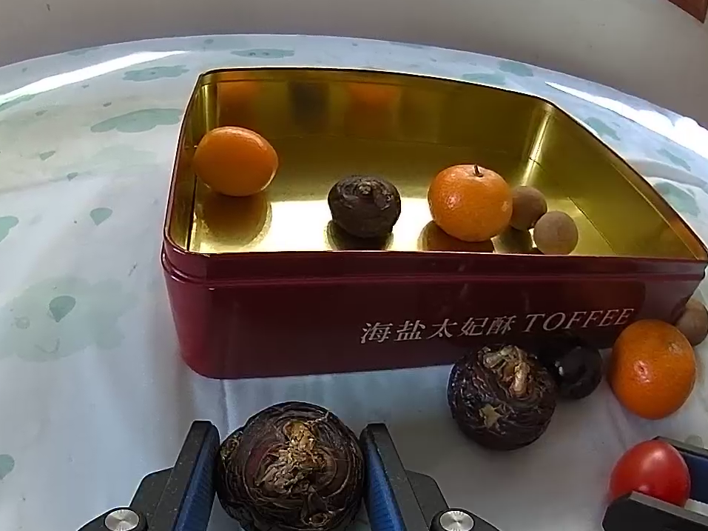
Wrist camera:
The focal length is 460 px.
Suppose both were swapped for identical balls at the same spots. Which ball would appear larger, the dark brown fruit at [365, 203] or the dark wrinkled fruit at [291, 470]?
Answer:
the dark wrinkled fruit
If the camera faces along -z, as in OpenGL, which would have the larger z coordinate, the dark wrinkled fruit at [291, 470] or the dark brown fruit at [365, 203]?
Answer:
the dark wrinkled fruit
If the smaller dark fruit at [574, 363] were pushed a little toward the right edge of the frame, would it get farther from the centre?
Answer:
yes
If the dark wrinkled fruit at [291, 470] started tipping sideways toward the smaller dark fruit at [574, 363], which side of the dark wrinkled fruit at [291, 470], left or right as the camera sees it, would need a brace?
Answer:
right
